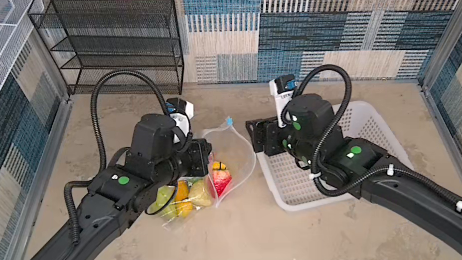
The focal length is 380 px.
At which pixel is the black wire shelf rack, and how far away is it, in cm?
(83, 26), 108.4 cm
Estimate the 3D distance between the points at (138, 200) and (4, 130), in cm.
59.6
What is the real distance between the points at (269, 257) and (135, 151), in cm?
46.3
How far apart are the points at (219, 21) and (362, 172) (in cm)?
69.4
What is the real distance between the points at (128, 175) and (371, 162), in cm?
36.0
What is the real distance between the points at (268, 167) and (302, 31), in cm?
43.8
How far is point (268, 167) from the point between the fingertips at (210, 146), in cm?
19.9
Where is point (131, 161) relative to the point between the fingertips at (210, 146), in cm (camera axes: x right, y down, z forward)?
-11.0, 1.0, -19.9
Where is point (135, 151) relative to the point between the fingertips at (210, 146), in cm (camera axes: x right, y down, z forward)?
-10.3, -0.6, -20.4
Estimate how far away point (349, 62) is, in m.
1.21
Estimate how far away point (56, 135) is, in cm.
116.9
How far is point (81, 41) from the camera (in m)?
1.12
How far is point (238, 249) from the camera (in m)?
0.90
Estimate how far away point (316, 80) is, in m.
1.27
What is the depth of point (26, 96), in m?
1.05
